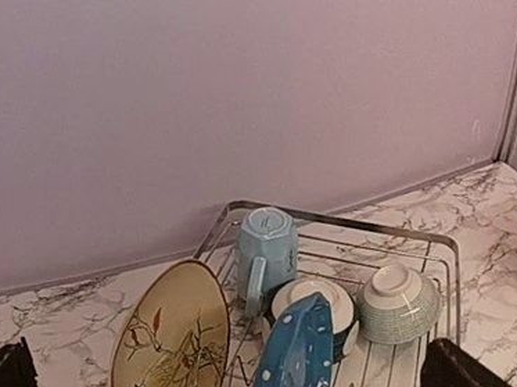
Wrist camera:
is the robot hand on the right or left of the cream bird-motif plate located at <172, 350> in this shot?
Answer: right
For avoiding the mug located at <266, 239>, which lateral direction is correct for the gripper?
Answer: left
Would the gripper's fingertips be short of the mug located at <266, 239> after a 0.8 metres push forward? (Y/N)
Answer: N
